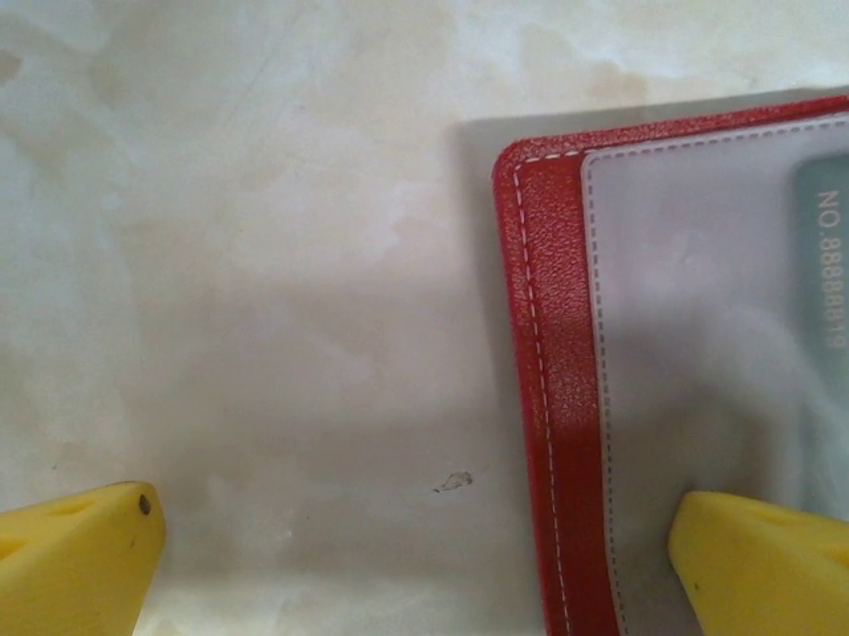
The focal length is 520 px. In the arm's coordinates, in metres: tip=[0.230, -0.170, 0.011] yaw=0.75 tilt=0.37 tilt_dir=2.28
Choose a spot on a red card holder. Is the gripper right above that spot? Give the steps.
Red card holder: at (537, 184)
Where the gripper would land: (420, 507)
Gap right in the image ≈ 0.019 m
Gap up in the image ≈ 0.057 m
Image right, in the arm's axes = (cos(yaw), sin(yaw)) = (cos(0.75), sin(0.75)) = (0.732, 0.682)
Image up, in the arm's axes = (-sin(yaw), cos(yaw)) = (-0.682, 0.732)
Move = gap right × image right + gap up × image up = 0.019 × (0.732, 0.682) + 0.057 × (-0.682, 0.732) = (-0.025, 0.055) m
Target = tip + move = (0.230, -0.170) + (-0.025, 0.055) = (0.205, -0.115) m
Distance to move = √((-0.025)² + 0.055²) = 0.060 m
Lined up (within 0.02 m)? 0.060 ≥ 0.02, so no
